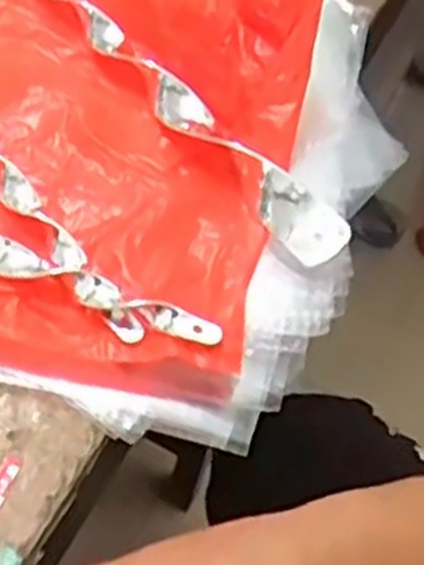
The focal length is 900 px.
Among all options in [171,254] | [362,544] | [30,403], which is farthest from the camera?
[171,254]

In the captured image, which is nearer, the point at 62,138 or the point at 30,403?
the point at 30,403

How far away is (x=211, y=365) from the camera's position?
34.3 centimetres

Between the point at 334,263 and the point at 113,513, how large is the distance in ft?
1.319

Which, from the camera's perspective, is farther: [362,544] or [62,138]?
[62,138]

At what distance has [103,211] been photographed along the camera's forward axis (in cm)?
38.8

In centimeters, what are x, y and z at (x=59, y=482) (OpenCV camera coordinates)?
(-5.6, 7.3, 32.4)

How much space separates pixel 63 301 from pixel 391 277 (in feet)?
4.101

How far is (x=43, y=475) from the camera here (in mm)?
325

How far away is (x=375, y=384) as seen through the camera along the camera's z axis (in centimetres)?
178.7

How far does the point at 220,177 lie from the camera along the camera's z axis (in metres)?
0.404

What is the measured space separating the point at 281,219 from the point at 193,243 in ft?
0.124

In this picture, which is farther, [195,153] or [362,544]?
[195,153]

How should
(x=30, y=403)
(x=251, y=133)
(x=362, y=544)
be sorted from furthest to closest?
(x=251, y=133) → (x=30, y=403) → (x=362, y=544)

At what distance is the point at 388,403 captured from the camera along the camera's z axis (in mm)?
1812

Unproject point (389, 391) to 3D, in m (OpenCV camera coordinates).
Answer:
(0.348, 0.215, 1.795)

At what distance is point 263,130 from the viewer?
1.360 feet

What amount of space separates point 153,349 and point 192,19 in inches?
6.42

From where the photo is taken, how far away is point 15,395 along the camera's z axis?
342 mm

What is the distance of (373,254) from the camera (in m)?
1.506

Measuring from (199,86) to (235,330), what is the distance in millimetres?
139

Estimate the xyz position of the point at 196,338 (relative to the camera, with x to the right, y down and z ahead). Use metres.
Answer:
(-0.006, 0.022, 0.346)

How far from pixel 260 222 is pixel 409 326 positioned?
1311 millimetres
